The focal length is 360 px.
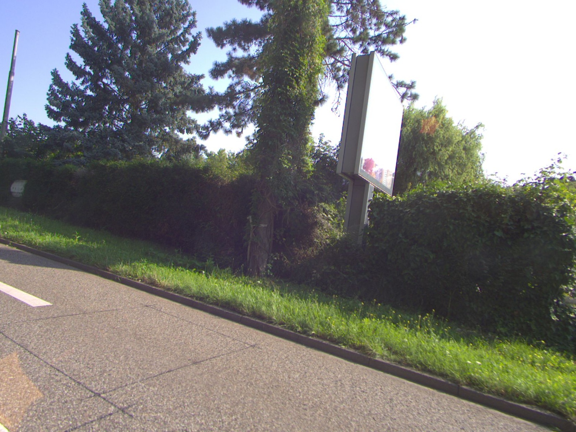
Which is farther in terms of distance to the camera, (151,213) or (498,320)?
(151,213)

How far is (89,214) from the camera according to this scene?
13673mm

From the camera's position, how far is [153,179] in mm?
11676

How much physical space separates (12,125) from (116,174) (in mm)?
11877

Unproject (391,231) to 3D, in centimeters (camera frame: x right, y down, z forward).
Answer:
(215, 31, 752)

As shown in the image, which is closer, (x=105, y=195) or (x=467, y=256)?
(x=467, y=256)

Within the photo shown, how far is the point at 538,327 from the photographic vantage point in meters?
6.00

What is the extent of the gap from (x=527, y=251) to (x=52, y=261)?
376 inches

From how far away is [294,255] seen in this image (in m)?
8.81

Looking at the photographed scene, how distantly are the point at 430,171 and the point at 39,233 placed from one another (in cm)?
2017

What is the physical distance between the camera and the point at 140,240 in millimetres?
12210

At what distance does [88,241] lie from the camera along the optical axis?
10.2 m

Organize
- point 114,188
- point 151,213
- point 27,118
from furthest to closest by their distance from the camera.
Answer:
point 27,118
point 114,188
point 151,213

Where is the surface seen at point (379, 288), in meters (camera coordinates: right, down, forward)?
(1.89, 1.46, 7.43)

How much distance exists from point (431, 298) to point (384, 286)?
910mm

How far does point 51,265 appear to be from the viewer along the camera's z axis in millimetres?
7167

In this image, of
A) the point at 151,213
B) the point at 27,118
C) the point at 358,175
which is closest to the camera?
the point at 358,175

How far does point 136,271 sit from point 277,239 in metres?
4.46

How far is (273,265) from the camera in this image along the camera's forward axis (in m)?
8.22

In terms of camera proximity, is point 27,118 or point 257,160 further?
point 27,118

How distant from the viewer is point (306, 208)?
8.35 metres

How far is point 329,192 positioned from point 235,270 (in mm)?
3031

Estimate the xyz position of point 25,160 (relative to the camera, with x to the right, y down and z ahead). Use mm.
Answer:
(-13529, -2757, 17727)
